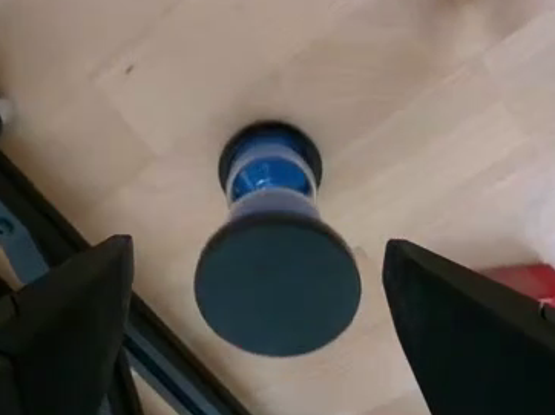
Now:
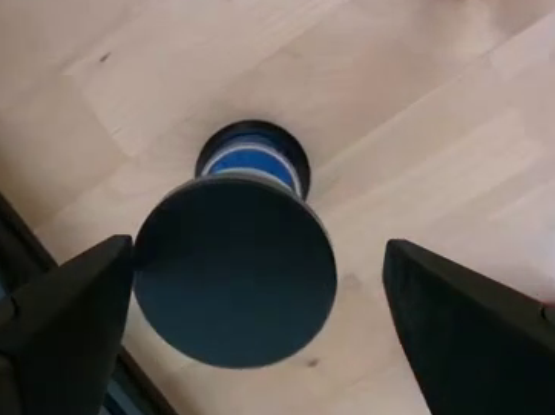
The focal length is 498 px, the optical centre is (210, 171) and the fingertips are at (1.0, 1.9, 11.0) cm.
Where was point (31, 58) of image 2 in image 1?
[60, 71]
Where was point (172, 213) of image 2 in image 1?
[219, 249]
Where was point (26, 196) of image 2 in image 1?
[65, 195]
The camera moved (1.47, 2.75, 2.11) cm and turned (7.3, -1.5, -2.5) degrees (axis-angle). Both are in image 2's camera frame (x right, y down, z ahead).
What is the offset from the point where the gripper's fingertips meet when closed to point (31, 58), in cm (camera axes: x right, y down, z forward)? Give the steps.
In image 1: (60, 71)
Lens distortion: small
With the camera's turn undone = (60, 71) rotated by (-7.3, 1.5, 2.5) degrees = (80, 130)
Disparity in y = 130 - 58 = 72 px
Pixels from centre = 130 - 171 = -41 px
Depth = (focal length · move down - pixels from centre · move ahead) / disparity = (498 · 2.75 - (-41) · 2.11) / 72 = (1369.5 - (-86.51)) / 72 = 1456.01 / 72 = 20.2 cm
Right of the camera = (x - centre x) · depth / focal length = (31 - 210) · 20.2 / 498 = -7.3 cm
Down from the camera = (y - centre y) · depth / focal length = (58 - 171) · 20.2 / 498 = -4.6 cm
Offset = (right, down, depth) - fingertips = (-7.3, -4.6, 20.2) - (1.0, 1.9, 11.0) = (-8.3, -6.5, 9.2) cm
Is that point where the fingertips would close? no
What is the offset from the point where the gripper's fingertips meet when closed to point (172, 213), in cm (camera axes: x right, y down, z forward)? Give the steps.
In image 1: (219, 249)
Lens distortion: small
With the camera's turn undone = (219, 249) rotated by (-7.3, 1.5, 2.5) degrees = (228, 316)
Disparity in y = 316 - 213 = 103 px
Pixels from centre = 316 - 171 = 145 px
Depth = (focal length · move down - pixels from centre · move ahead) / disparity = (498 · 2.75 - 145 · 2.11) / 103 = (1369.5 - 305.95) / 103 = 1063.55 / 103 = 10.3 cm
Right of the camera = (x - centre x) · depth / focal length = (172 - 210) · 10.3 / 498 = -0.8 cm
Down from the camera = (y - centre y) · depth / focal length = (213 - 171) · 10.3 / 498 = 0.9 cm
Offset = (right, down, depth) - fingertips = (-0.8, 0.9, 10.3) - (1.0, 1.9, 11.0) = (-1.8, -1.0, -0.7) cm
Is that point where the fingertips would close? maybe
